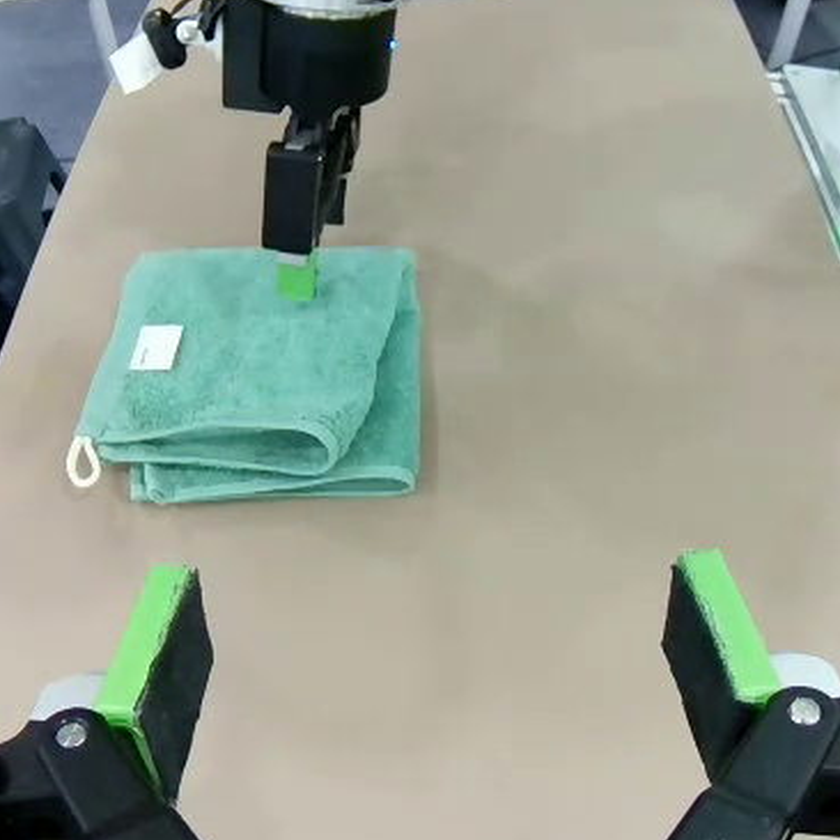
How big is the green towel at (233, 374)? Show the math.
Physical span ≈ 20.4 cm
Endpoints: (94, 377), (417, 372)
Span in pixels = √((417 − 94)² + (377 − 372)²) = 323 px
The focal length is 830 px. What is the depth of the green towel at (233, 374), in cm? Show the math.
Distance = focal length × physical span / span in pixels = 830 × 20.4 / 323 = 52.4 cm
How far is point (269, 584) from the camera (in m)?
0.437
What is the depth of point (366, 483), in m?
0.469
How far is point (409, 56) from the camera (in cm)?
70.4
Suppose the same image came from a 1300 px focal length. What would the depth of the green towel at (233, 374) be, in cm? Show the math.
Distance = focal length × physical span / span in pixels = 1300 × 20.4 / 323 = 82.1 cm
